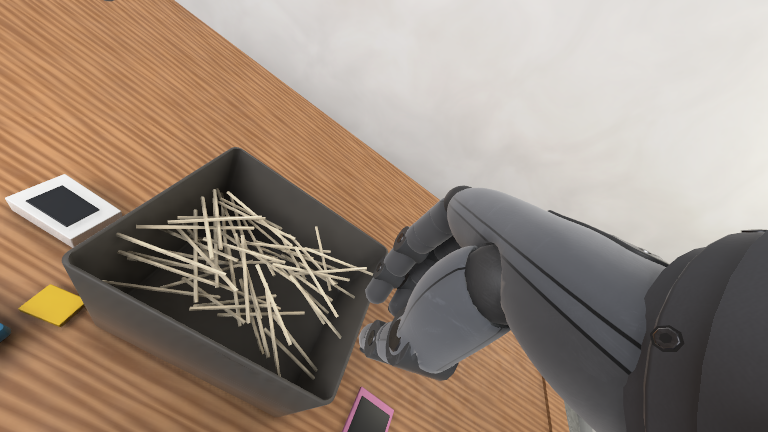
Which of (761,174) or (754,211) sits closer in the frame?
(761,174)

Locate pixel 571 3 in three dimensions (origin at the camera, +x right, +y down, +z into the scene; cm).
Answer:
(73.1, -82.8, 107.8)

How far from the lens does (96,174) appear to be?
1.783 ft

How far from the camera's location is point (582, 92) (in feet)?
4.081

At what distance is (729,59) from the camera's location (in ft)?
3.453

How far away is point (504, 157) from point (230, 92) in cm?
132.2

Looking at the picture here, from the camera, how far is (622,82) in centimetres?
118.3

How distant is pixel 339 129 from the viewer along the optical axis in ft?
3.520

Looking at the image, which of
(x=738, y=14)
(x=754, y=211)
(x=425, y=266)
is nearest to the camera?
(x=425, y=266)

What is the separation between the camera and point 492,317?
8.1cm

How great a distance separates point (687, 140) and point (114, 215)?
202.4 cm

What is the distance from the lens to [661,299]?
0.159ft

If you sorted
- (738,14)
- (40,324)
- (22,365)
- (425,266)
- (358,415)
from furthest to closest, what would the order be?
(738,14) → (358,415) → (40,324) → (22,365) → (425,266)

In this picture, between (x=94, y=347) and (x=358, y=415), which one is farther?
(x=358, y=415)

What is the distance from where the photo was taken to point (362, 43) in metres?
1.369

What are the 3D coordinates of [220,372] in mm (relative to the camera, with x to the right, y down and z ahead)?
(-228, 218, 385)

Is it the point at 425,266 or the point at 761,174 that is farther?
the point at 761,174

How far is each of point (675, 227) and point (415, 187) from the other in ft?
4.953

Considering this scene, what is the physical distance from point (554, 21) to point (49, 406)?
1.717 meters

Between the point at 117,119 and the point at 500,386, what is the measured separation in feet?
3.888

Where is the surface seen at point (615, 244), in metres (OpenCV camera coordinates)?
(0.057, 0.007, 0.068)

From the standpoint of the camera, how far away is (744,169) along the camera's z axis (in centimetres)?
125.3

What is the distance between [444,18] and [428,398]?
1.427 m
